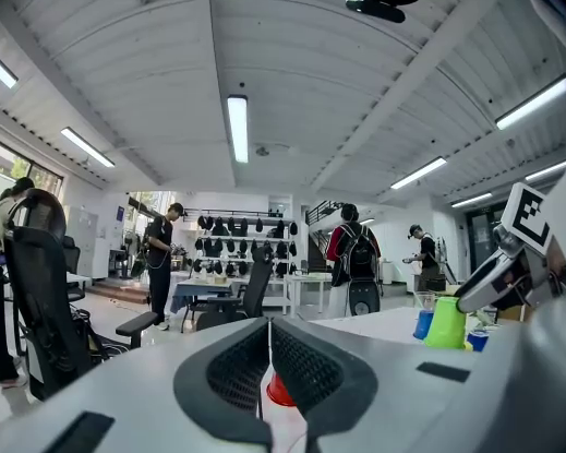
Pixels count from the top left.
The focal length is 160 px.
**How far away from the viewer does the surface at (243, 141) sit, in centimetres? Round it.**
It's roughly 202 centimetres from the lens.

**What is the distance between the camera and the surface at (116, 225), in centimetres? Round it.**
349 centimetres, roughly.

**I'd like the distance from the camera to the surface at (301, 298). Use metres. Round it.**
Roughly 3.79 metres from the viewpoint.

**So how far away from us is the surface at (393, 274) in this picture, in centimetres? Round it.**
The depth is 459 centimetres.

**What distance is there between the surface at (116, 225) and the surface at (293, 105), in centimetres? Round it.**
547 centimetres

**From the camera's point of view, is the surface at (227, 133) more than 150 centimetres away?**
Yes

